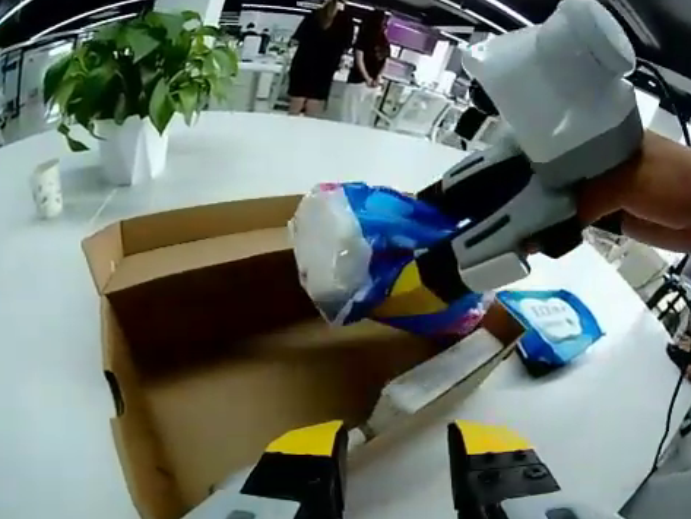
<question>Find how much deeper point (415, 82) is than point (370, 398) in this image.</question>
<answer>by 2.858 m</answer>
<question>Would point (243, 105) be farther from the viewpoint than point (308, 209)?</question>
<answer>Yes.</answer>
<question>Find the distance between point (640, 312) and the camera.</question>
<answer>Roughly 0.479 m.</answer>
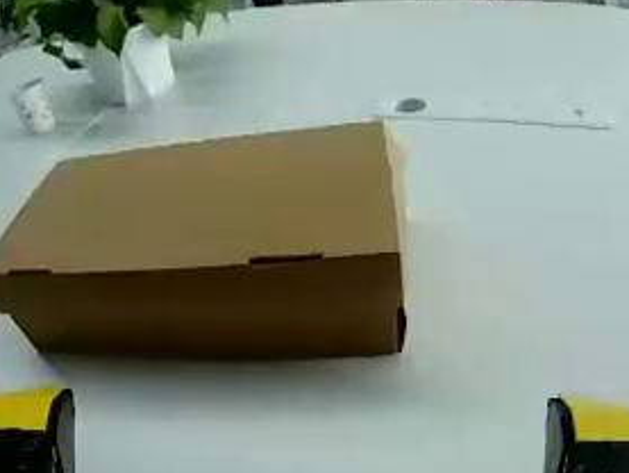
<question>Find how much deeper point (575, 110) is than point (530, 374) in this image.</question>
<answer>by 0.236 m</answer>
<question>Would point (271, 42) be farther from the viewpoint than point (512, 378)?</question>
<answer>Yes.</answer>
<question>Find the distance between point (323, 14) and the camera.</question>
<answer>Roughly 0.999 m.</answer>
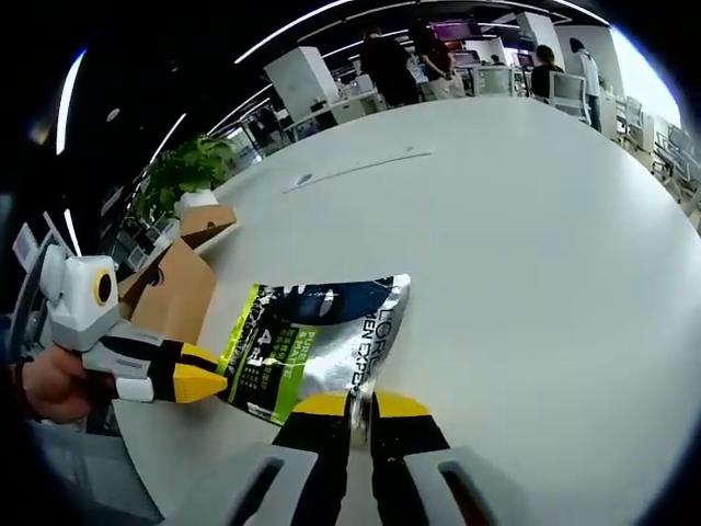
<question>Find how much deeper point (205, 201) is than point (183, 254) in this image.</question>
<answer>by 0.356 m</answer>
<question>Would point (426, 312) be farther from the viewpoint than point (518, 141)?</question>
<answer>No.</answer>
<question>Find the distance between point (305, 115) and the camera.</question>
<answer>Roughly 4.123 m.</answer>
